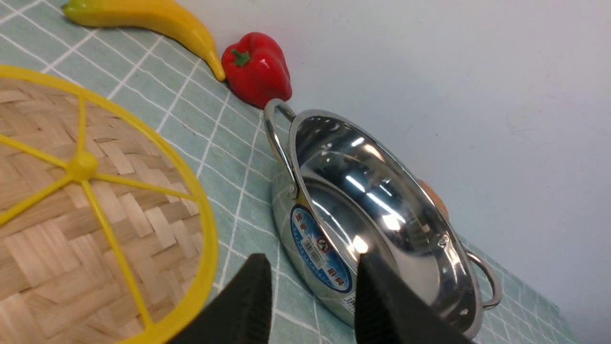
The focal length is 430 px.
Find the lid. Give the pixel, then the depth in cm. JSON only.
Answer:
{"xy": [57, 215], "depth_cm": 23.3}

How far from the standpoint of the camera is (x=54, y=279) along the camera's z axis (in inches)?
8.58

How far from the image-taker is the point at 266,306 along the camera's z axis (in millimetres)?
97

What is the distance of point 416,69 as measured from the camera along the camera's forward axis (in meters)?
0.56

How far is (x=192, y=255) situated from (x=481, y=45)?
1.464 ft

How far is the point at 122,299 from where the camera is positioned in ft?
0.78

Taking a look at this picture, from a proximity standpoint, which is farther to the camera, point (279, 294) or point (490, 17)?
point (490, 17)

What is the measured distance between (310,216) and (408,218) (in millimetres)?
241

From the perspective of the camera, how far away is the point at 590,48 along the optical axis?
21.59 inches

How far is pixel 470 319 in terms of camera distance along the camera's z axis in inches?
16.59

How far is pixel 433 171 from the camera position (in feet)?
2.15

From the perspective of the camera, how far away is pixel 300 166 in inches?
18.84

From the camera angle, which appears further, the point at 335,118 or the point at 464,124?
the point at 464,124

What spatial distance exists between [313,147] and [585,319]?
74.5 cm

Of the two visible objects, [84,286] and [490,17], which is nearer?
[84,286]

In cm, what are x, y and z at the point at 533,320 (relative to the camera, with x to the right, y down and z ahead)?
(39.4, 25.0, 75.6)

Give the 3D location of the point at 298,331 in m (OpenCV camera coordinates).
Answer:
(-0.007, 0.124, 0.347)

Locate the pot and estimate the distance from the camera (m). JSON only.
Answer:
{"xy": [363, 190], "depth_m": 0.538}

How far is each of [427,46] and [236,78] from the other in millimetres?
243
